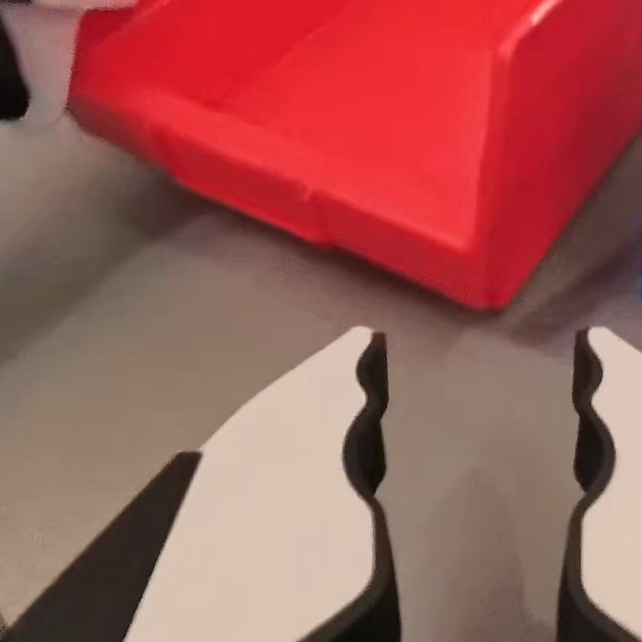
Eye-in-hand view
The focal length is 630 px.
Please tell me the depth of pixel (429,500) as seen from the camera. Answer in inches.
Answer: That's 7.3 in.
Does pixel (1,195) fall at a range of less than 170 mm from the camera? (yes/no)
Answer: No
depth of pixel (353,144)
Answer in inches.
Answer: 11.7 in, roughly.
